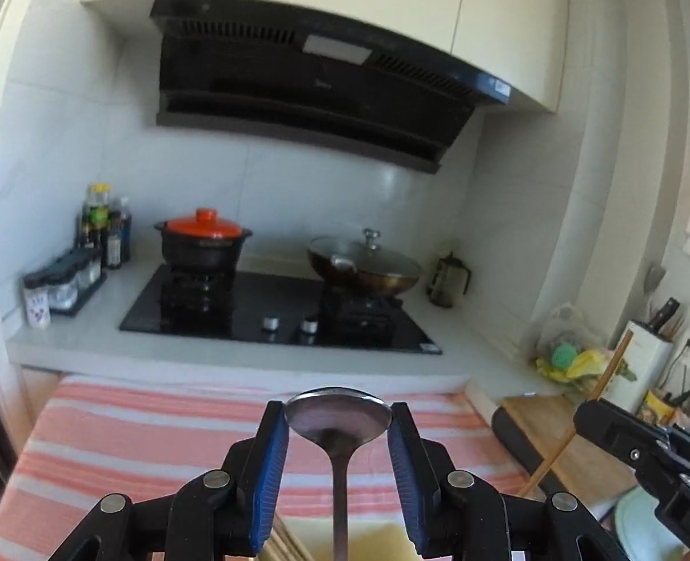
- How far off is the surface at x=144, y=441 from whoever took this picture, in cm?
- 43cm.
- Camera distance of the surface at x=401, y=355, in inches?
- 31in.
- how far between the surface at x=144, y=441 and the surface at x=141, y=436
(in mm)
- 13mm.
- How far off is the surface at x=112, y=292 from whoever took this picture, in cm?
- 75cm.
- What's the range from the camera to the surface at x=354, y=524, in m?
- 0.28m.
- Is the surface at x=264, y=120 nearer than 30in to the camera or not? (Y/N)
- N.
